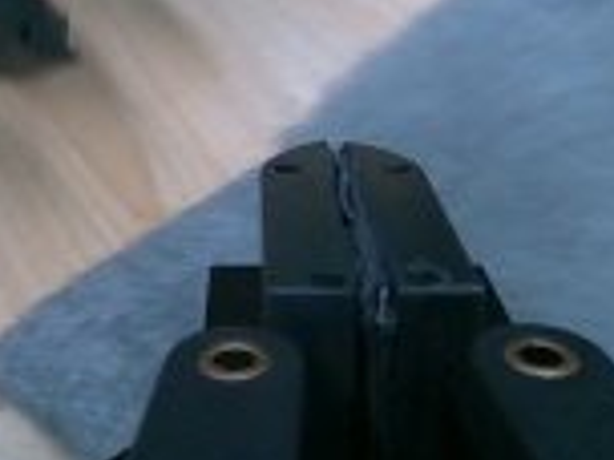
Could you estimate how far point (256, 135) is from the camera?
0.182 metres

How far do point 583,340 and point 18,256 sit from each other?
0.406ft

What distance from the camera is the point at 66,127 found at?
184 millimetres

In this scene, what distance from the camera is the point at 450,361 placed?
0.079 m

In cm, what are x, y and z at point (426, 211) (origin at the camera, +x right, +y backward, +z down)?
(1.2, -9.2, -0.2)

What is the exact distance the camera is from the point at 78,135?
18.3 centimetres

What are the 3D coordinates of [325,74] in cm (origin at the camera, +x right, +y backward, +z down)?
(0.4, -18.9, -3.4)

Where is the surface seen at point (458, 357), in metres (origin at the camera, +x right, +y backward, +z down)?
(0.013, -0.078, 0.011)

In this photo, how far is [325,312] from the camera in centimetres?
7.9

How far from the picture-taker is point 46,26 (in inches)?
6.22

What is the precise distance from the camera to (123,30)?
19.6cm

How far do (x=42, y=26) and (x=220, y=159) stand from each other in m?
0.044

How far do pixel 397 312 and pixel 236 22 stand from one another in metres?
0.133

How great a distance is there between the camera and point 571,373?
0.072m

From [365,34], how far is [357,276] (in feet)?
0.400

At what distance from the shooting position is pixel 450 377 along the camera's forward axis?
0.256 feet
